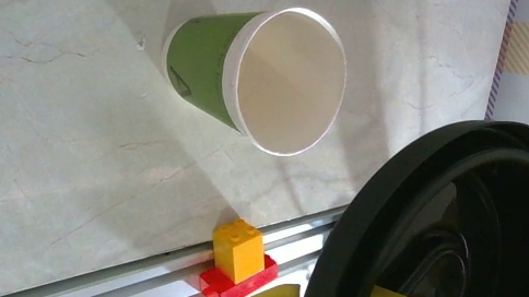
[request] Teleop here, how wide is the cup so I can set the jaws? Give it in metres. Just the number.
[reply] 0.076
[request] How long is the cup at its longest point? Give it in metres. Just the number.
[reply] 0.112
